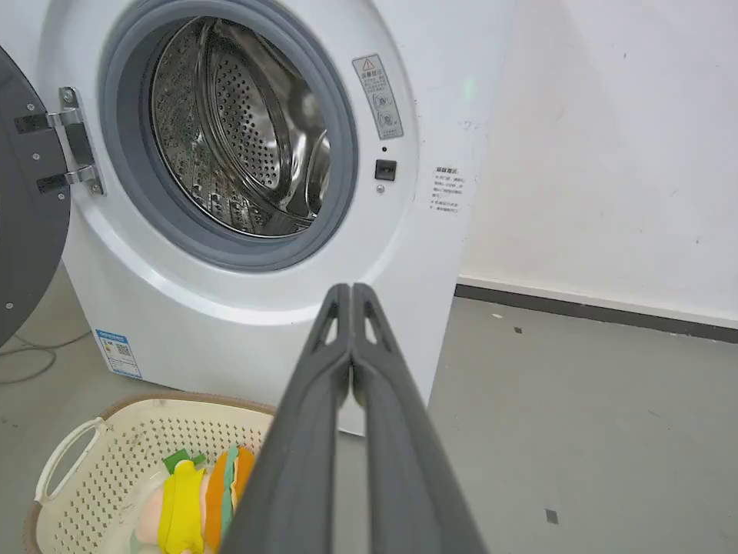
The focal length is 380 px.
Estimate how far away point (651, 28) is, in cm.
66.5
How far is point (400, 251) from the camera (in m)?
0.439
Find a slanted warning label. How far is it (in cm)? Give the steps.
Position in the image: (368, 68)
Endpoints: (365, 56), (394, 137)
Size in the image = √((394 − 365)² + (137 − 56)²) = 86 px
Physical size ≈ 8.1 cm
Depth = focal length × physical size / size in the image = 380 × 8.1 / 86 = 35.8 cm
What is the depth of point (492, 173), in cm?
85.4
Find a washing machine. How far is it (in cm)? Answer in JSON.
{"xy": [225, 147], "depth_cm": 85.5}
